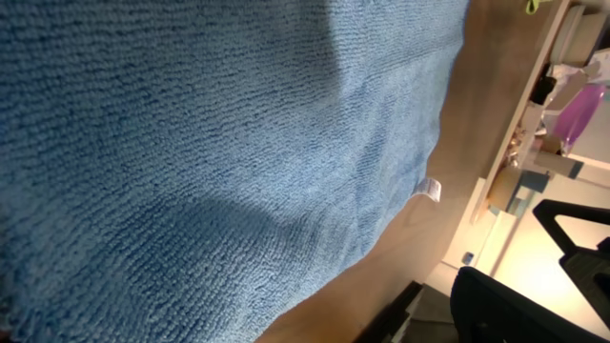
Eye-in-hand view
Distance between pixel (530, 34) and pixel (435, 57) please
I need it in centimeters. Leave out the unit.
51
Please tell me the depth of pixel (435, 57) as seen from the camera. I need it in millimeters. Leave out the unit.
221
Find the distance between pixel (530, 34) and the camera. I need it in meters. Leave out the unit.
0.58
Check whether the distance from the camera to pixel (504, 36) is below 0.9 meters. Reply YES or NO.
YES.
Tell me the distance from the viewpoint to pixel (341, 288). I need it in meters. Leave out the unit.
0.26
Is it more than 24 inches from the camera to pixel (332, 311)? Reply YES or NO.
NO.
